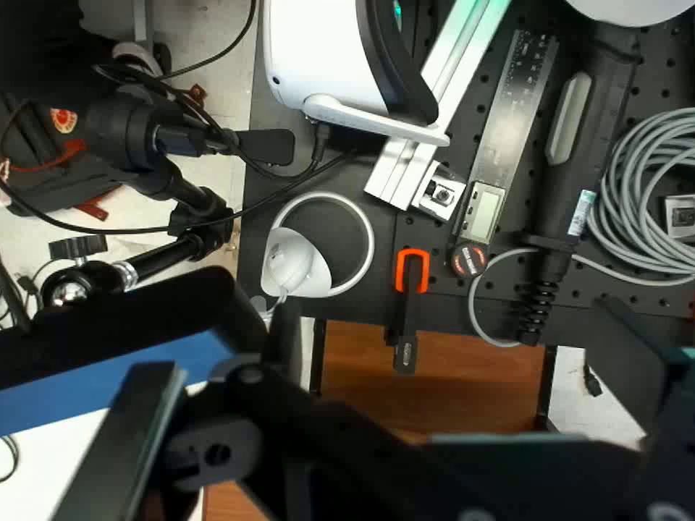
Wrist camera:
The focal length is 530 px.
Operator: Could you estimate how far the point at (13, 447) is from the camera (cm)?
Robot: About 132.9 centimeters
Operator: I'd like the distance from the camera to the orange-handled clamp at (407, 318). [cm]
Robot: About 46.6 centimeters
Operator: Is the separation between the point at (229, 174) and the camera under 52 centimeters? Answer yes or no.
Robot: No
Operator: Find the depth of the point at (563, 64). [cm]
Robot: About 45.4 centimeters
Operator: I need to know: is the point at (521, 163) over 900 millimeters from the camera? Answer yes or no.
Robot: No
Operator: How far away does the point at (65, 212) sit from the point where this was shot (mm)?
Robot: About 1236 millimeters
